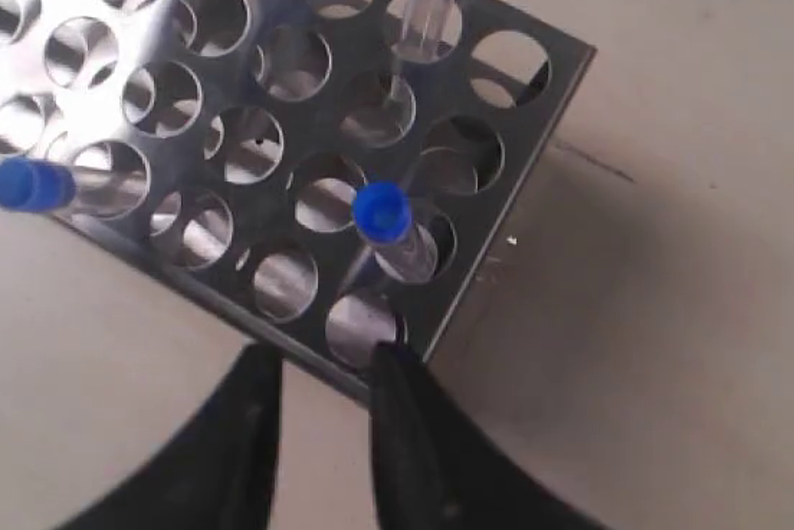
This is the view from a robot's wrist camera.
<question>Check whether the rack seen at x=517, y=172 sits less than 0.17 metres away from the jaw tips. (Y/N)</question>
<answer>Y</answer>
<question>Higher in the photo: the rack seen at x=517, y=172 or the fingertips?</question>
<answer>the rack seen at x=517, y=172</answer>
